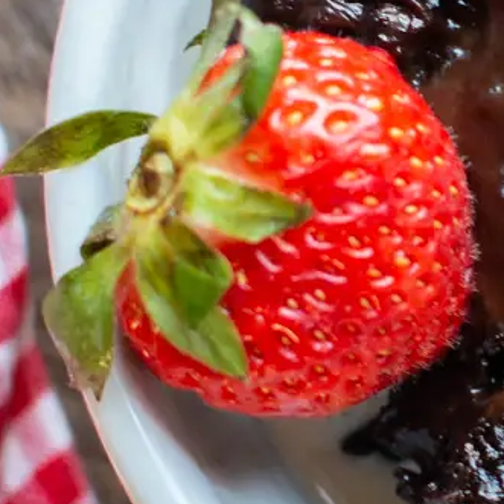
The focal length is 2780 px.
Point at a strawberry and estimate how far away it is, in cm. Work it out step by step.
Location: (270, 226)
Edges: (51, 291), (460, 171)
Apparent size = √((460 − 51)² + (291 − 171)²) = 426 px
True size ≈ 3.3 cm
Distance = focal length × true size / apparent size = 2780 × 3.3 / 426 = 21.5 cm
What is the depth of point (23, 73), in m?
0.288
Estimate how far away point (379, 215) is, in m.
0.213
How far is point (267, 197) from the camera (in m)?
0.208
